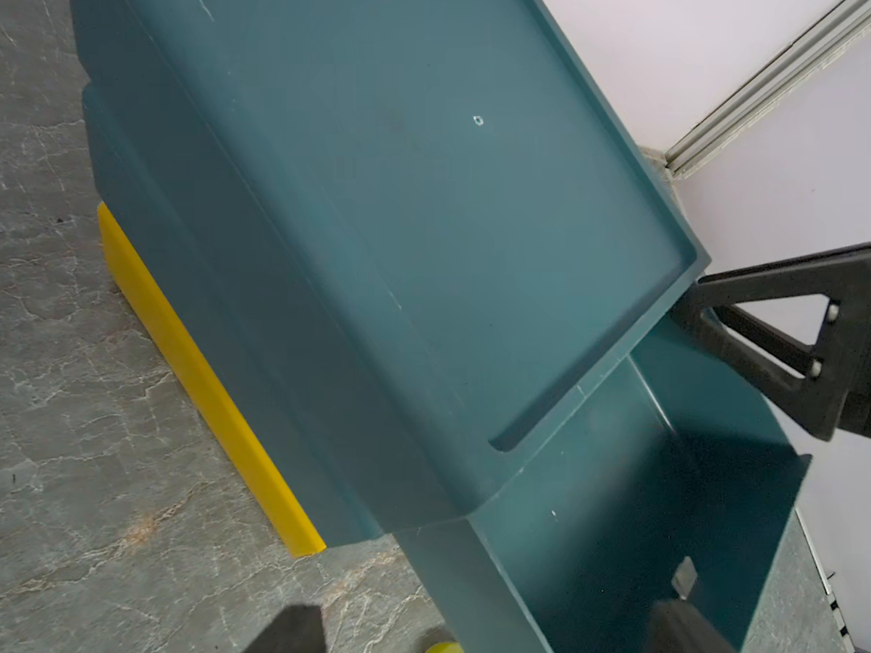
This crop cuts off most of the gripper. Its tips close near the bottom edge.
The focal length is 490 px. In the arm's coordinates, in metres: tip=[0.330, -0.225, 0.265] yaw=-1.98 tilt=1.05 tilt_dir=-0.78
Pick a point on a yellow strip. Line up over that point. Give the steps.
Yellow strip: at (206, 391)
Where the gripper would land: (250, 625)
Gap right in the picture: about -0.052 m
Gap up in the picture: about 0.103 m
Picture right, in the arm's axes = (cos(yaw), sin(yaw)) = (cos(-1.98), sin(-1.98)) = (-0.398, -0.917)
Picture up, in the arm's axes = (-sin(yaw), cos(yaw)) = (0.917, -0.398)
Move = gap right * picture right + gap up * picture up = -0.052 * (-0.398, -0.917) + 0.103 * (0.917, -0.398) = (0.115, 0.007) m
Target = tip + move = (0.330, -0.225) + (0.115, 0.007) = (0.445, -0.218) m
Distance to move = sqrt(0.115^2 + 0.007^2) = 0.115 m
Lined up to begin with (within 0.02 m)? 0.115 >= 0.02, so no
